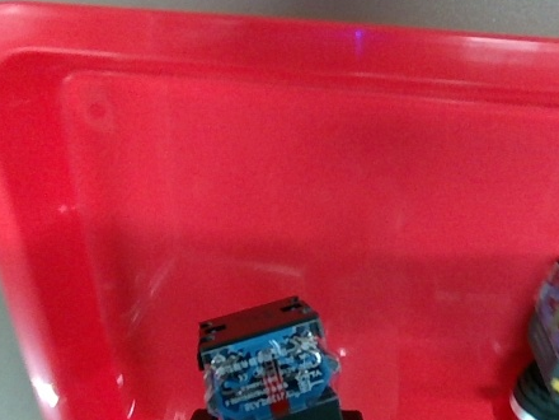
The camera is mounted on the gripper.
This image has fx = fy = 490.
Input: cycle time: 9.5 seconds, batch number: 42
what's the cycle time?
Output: the cycle time is 9.5 seconds.
Input: Tell me how far into the scene the point seen at column 268, row 378 sits, measured from the camera.
Output: approximately 0.136 m
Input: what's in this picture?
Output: a shiny red tray with a blue and black blocky part at the bottom and another partly visible object at the right edge.
Input: Say the depth of pixel column 510, row 321.
Output: approximately 0.208 m
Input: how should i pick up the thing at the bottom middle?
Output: grip it gently by its firm, flat sides and avoid squeezing too hard.
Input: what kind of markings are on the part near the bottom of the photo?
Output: it has pale printed lettering on its side, though most of it is hard to read.
